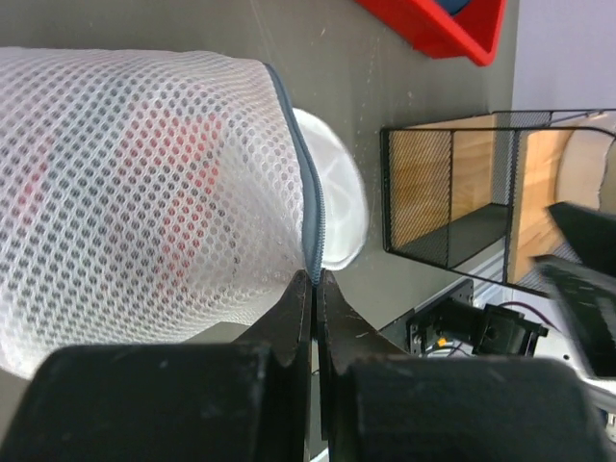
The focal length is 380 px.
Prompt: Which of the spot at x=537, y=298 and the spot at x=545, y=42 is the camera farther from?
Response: the spot at x=537, y=298

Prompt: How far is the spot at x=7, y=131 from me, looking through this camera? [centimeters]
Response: roughly 11.9 centimetres

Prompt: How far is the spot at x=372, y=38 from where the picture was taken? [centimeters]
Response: roughly 41.9 centimetres

